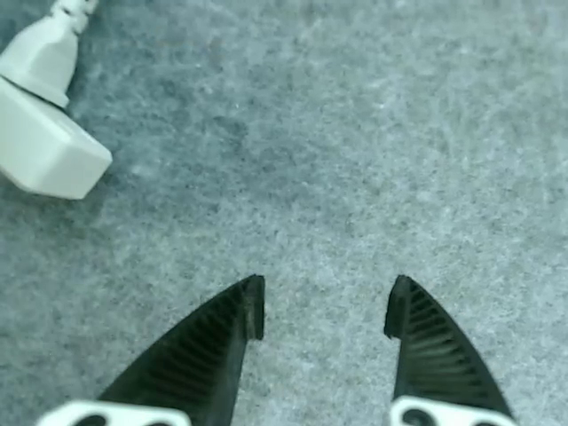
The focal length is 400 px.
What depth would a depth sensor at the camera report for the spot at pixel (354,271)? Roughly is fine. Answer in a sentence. In camera coordinates, the spot at pixel (354,271) has a depth of 0.16 metres.
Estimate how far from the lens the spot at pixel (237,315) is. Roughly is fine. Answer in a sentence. The spot at pixel (237,315) appears at a camera distance of 0.11 metres.
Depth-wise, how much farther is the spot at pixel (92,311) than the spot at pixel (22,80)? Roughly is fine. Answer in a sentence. In this image, the spot at pixel (92,311) is behind the spot at pixel (22,80) by roughly 0.04 metres.
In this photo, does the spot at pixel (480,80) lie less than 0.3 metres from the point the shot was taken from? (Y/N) Y
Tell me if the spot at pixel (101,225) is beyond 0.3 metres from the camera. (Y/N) N
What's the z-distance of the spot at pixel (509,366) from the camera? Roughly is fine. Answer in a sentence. As far as I can tell, the spot at pixel (509,366) is 0.16 metres from the camera.
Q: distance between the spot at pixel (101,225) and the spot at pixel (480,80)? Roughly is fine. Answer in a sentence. From the spot at pixel (101,225) to the spot at pixel (480,80) it is 0.15 metres.
